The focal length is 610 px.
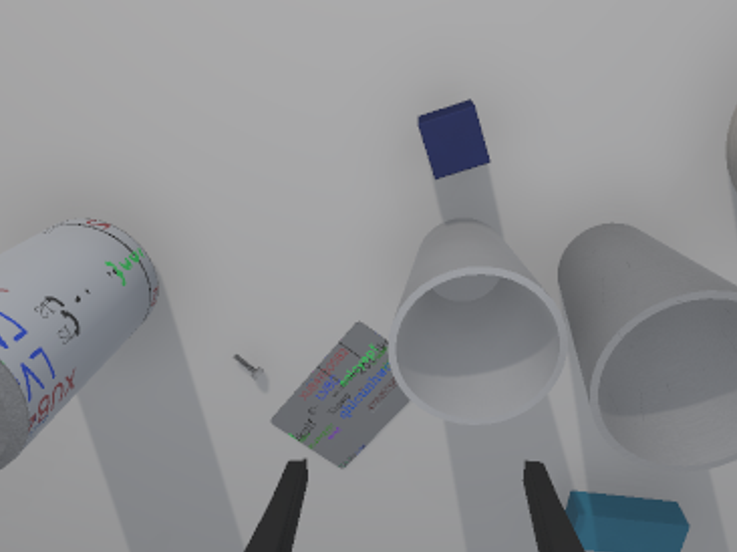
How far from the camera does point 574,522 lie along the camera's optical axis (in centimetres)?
35.1

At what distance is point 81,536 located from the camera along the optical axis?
40.7 cm

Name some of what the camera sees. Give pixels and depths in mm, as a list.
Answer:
- can (15, 345): 225 mm
- cup (474, 329): 294 mm
- card (345, 397): 351 mm
- block (454, 140): 265 mm

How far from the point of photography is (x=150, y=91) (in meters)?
0.295

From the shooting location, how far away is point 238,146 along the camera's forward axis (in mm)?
301

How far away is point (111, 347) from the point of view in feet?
0.941

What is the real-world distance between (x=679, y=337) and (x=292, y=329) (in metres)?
0.196

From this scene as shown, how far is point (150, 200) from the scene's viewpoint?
0.316m

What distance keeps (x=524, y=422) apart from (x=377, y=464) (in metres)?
0.092

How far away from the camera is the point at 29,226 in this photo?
12.86 inches

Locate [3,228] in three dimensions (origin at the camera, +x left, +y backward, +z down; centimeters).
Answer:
(18.7, -32.8, -2.5)

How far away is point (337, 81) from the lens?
0.285 metres

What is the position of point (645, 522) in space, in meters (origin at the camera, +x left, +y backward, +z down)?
(-0.162, -0.345, 0.144)

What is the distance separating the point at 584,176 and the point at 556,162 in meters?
0.016
